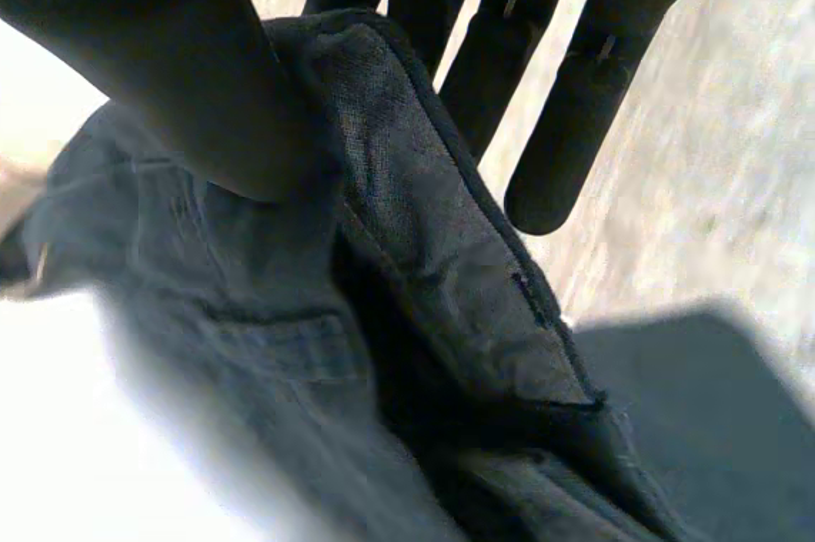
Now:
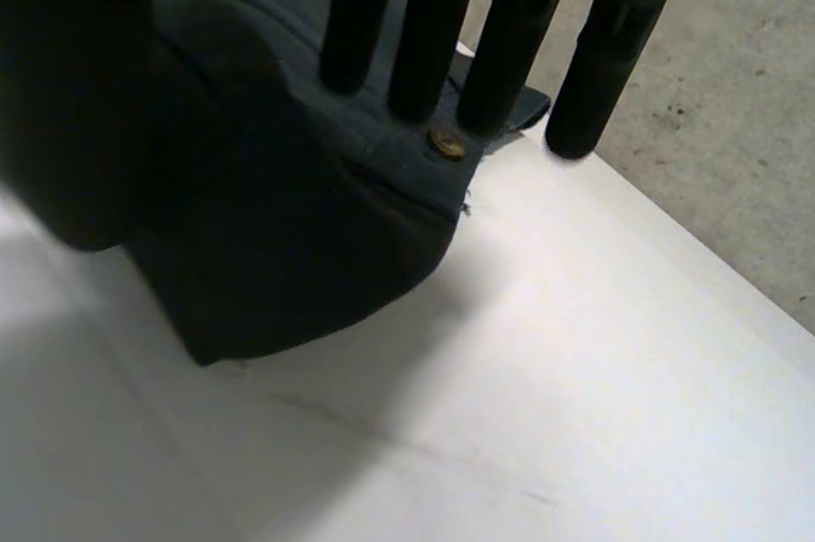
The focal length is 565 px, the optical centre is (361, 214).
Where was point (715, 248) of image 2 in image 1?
out of view
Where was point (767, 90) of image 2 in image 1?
out of view
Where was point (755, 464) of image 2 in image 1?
out of view
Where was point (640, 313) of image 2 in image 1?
out of view
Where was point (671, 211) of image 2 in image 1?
out of view
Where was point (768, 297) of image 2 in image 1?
out of view
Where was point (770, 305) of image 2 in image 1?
out of view
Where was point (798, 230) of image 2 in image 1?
out of view
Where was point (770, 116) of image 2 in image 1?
out of view
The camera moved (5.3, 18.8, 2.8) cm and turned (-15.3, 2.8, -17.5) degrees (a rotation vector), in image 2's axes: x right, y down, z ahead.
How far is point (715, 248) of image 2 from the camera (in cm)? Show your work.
Same point in image 1: out of view, so can't triangulate
Depth by eye: about 51.9 cm
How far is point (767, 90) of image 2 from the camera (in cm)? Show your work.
Same point in image 1: out of view, so can't triangulate
Depth by eye: about 48.0 cm
